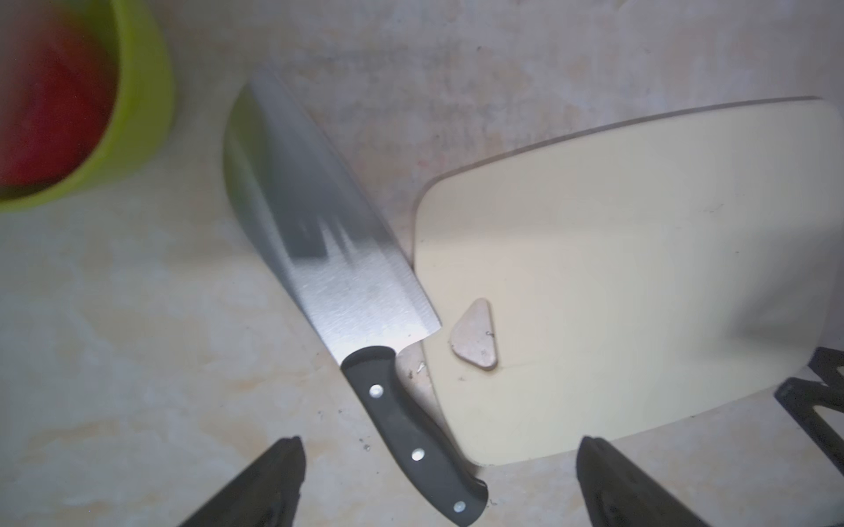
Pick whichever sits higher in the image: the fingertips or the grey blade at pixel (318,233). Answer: the grey blade at pixel (318,233)
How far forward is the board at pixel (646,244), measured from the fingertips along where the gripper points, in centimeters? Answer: 10.7 cm
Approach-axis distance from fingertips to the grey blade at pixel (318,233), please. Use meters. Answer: 0.087 m
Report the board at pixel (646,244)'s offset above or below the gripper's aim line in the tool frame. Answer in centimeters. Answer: 2.2 cm up
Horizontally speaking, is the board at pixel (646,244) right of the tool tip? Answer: yes
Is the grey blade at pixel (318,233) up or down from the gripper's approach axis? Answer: up
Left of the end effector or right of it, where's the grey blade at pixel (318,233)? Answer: left
